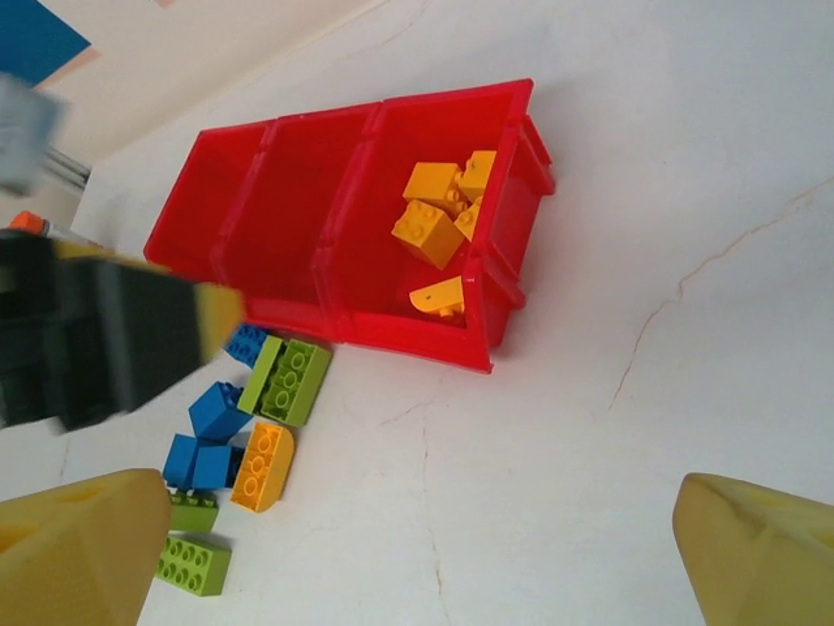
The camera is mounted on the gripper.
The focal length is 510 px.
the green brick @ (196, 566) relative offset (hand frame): left: 6.6 inches, down: 10.7 inches and forward: 7.3 inches
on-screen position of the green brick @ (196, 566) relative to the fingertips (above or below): below
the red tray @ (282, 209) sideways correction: left: 4.9 inches
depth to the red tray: 18.1 inches
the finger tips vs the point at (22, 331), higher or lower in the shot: lower
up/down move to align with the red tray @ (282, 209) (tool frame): down: 2.0 inches
